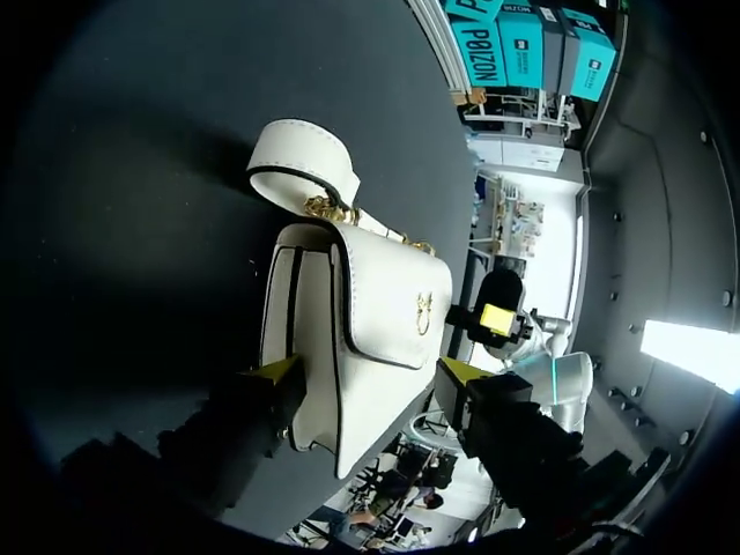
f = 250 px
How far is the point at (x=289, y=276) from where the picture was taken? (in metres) 0.107 metres or so.
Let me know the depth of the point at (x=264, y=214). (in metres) About 0.117 metres.
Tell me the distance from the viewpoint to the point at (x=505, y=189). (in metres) Roughly 4.365 metres.
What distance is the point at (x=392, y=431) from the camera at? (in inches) Its depth is about 15.1 inches.
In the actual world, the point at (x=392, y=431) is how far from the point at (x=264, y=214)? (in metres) Somewhere around 0.429 metres.
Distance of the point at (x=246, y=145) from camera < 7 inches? yes
